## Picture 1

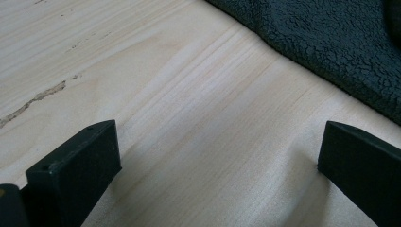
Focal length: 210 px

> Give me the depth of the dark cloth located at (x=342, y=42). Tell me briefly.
The depth is 120 mm.
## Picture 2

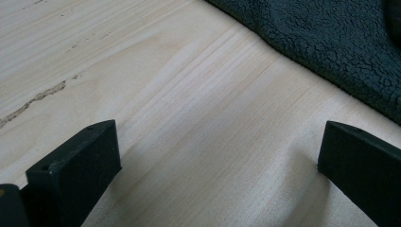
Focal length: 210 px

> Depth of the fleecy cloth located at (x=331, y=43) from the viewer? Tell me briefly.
The camera is 120 mm from the fleecy cloth located at (x=331, y=43).
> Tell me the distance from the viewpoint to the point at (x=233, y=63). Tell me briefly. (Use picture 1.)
Somewhere near 124 mm.
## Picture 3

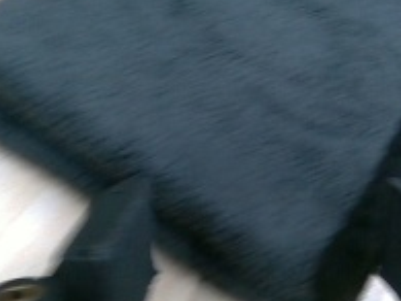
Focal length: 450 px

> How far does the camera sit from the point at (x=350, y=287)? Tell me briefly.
The camera is 117 mm from the point at (x=350, y=287).
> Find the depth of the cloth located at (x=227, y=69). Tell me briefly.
160 mm.
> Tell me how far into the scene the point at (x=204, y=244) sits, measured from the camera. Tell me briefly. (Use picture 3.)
Around 127 mm.
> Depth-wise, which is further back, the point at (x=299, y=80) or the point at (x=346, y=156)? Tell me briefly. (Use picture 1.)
Farther: the point at (x=299, y=80)
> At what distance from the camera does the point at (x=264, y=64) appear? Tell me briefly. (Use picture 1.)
Approximately 123 mm.
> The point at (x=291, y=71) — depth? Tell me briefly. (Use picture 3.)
About 161 mm.
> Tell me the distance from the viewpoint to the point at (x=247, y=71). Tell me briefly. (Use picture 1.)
121 mm or so.
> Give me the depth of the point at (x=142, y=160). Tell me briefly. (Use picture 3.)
Approximately 137 mm.
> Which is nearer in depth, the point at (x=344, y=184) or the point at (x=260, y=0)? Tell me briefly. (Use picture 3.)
Should be the point at (x=344, y=184).
